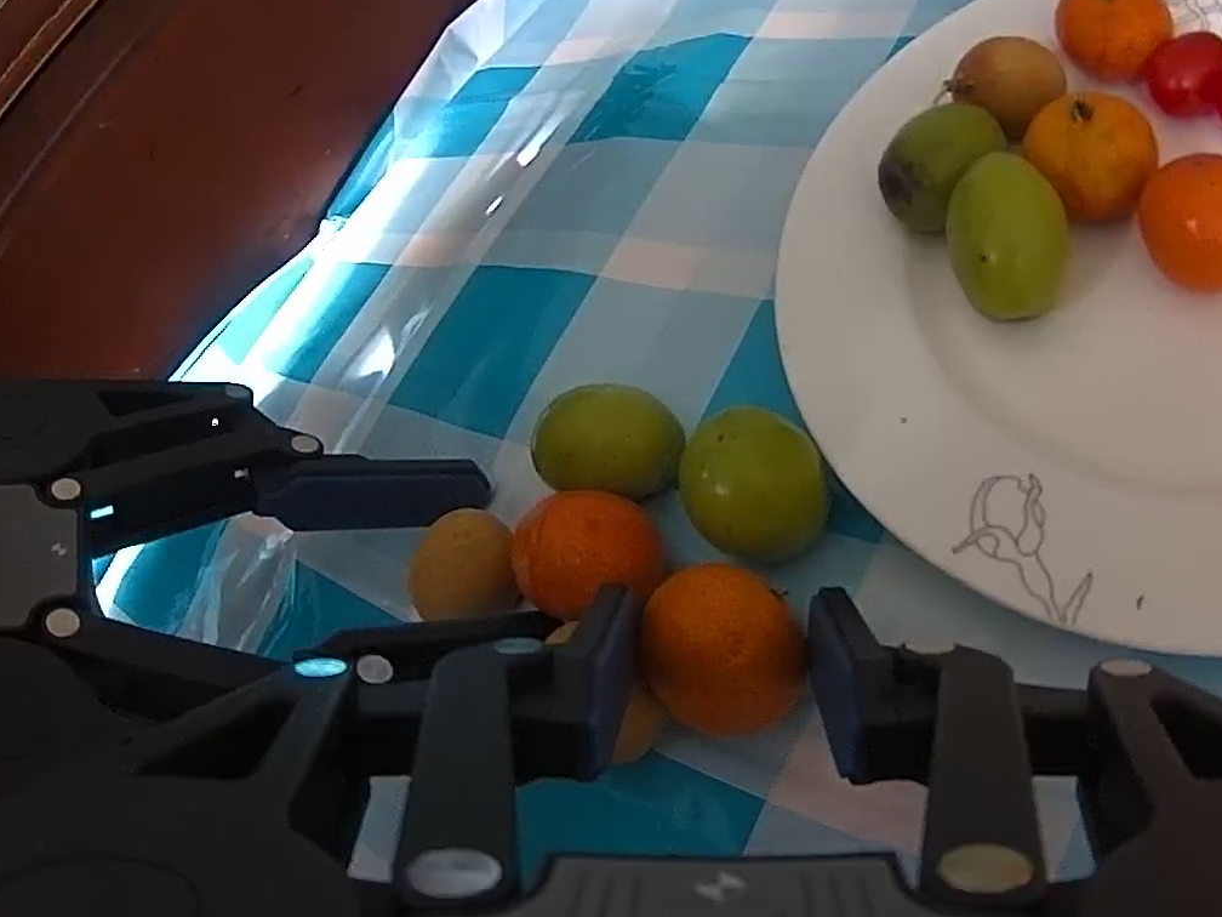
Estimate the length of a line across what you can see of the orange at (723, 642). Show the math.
True size: about 3.2 cm
Edges: (723, 564), (723, 738)
Apparent size = 738 - 564 = 174 px
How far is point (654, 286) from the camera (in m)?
0.253
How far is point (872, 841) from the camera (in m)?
0.148
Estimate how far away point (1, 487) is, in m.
0.151
